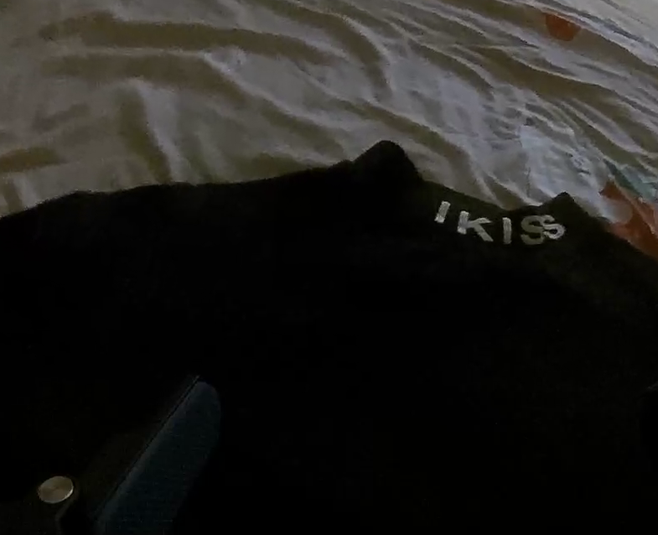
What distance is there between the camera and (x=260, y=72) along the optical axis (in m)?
0.338

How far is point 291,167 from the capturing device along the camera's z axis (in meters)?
0.298

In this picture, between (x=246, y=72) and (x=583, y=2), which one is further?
(x=583, y=2)

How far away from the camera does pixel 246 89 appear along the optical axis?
32.5 centimetres

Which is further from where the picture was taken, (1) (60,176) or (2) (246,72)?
(2) (246,72)

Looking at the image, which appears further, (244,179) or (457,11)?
(457,11)

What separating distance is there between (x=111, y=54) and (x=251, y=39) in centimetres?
10.5

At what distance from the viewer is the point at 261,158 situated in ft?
0.982

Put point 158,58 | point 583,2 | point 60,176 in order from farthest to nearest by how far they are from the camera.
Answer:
1. point 583,2
2. point 158,58
3. point 60,176

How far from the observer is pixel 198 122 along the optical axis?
305 millimetres

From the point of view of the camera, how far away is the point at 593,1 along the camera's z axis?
0.578 meters

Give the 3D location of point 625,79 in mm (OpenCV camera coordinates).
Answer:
(300, -195, 442)

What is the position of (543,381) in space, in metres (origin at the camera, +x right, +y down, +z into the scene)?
(0.105, 0.058, 0.237)

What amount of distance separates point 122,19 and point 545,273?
13.72 inches

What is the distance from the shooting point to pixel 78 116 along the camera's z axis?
11.24 inches

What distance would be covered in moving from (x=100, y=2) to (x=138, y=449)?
386mm

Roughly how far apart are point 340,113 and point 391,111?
37 mm

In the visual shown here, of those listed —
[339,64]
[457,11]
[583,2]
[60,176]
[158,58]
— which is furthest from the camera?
[583,2]

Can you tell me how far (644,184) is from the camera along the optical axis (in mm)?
364

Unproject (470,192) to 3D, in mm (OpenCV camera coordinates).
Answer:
(89, -48, 317)

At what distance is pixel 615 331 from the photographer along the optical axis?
0.263m

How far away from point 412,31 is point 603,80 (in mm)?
200

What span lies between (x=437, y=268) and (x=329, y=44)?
8.25 inches
